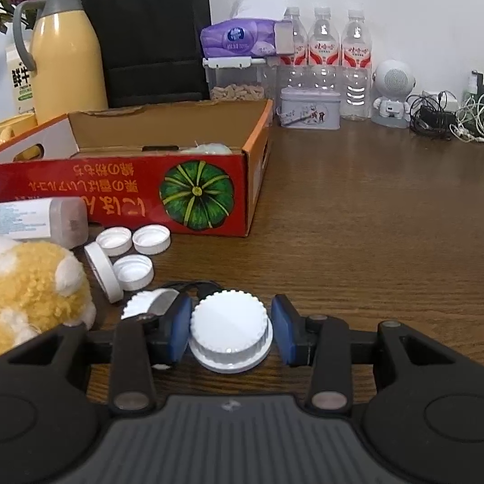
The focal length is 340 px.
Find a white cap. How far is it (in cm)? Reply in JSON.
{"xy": [152, 239], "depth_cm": 26.1}
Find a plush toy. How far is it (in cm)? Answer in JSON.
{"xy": [18, 291], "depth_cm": 14.0}
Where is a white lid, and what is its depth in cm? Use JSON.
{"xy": [99, 262], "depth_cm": 18.7}
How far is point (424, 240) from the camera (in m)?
0.252
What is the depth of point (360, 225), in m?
0.279
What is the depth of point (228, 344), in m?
0.120
